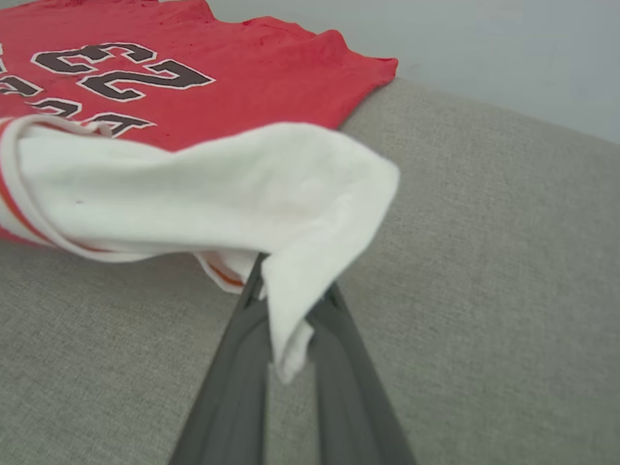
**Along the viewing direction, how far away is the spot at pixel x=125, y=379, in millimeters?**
Close to 146 mm.

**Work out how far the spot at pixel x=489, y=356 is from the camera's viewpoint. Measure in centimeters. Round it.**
Depth: 17 cm.

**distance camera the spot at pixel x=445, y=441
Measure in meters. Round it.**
That's 0.15 m.

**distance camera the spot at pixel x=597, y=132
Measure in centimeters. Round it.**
Maybe 46 cm.

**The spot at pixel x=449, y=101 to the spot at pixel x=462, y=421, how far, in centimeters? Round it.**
About 24 cm, straight-line.

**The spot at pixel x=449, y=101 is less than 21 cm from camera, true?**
no

